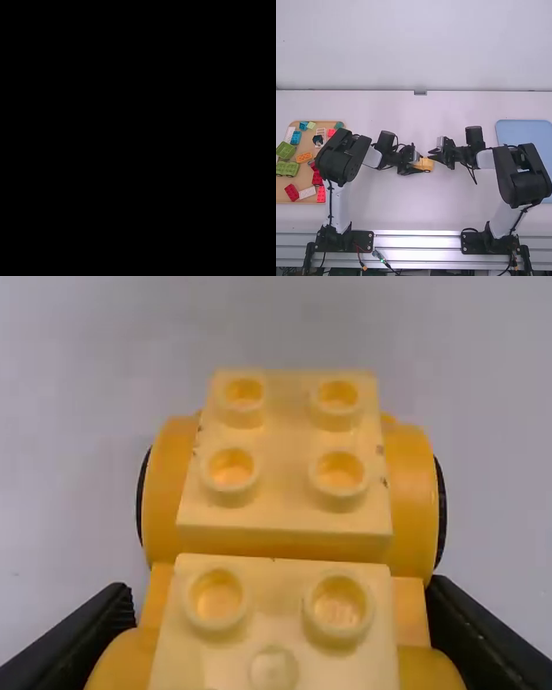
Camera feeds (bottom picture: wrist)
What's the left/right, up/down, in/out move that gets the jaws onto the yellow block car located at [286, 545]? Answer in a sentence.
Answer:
It's 0.1 cm right, 2.7 cm up and 1.4 cm back.
